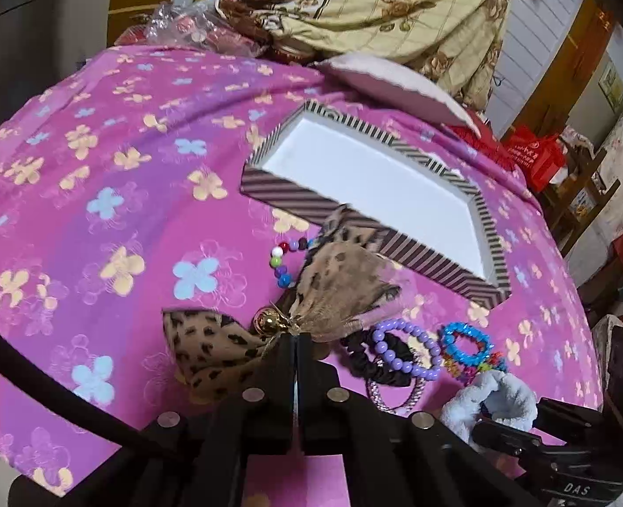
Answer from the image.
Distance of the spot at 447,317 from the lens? Estimated at 25.4 centimeters.
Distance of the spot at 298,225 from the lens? Estimated at 26.0 centimeters.
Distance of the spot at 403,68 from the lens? Estimated at 52.8 centimeters.
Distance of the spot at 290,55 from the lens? Estimated at 72.0 centimeters.
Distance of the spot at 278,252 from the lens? Estimated at 22.6 centimeters.
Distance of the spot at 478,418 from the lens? Estimated at 14.7 centimeters.
